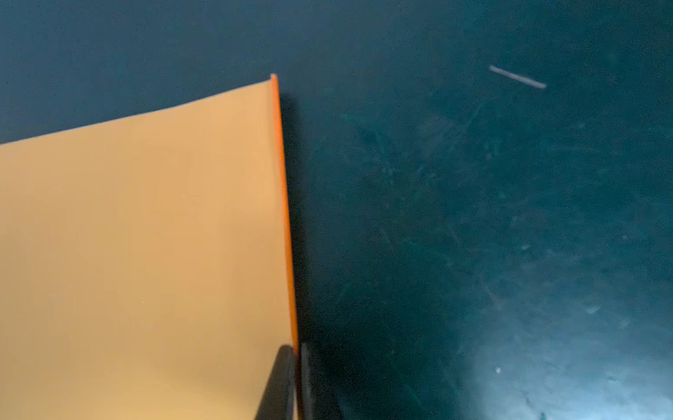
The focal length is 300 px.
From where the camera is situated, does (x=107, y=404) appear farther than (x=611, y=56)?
Yes

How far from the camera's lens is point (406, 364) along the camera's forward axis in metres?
0.097

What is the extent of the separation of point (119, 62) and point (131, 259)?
7.8 centimetres

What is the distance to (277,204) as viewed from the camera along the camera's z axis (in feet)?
0.318

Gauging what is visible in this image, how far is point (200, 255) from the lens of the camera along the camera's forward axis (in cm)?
10.2

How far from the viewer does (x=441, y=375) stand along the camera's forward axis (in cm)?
9.5

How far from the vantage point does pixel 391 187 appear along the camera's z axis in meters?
0.094

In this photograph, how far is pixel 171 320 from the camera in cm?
10.5

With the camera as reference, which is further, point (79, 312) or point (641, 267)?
point (79, 312)

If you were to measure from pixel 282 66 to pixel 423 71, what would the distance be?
0.150ft

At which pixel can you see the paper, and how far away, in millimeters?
[84,262], 112 millimeters

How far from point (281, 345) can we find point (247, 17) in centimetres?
10.6

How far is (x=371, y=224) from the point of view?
3.78 inches

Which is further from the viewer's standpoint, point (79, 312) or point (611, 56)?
point (79, 312)

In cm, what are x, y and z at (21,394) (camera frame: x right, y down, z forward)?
(-14.4, 7.9, 12.0)

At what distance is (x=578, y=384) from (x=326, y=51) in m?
0.112

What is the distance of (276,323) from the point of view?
9.8 centimetres

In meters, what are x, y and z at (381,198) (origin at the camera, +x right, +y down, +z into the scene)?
(0.013, -0.003, 0.095)
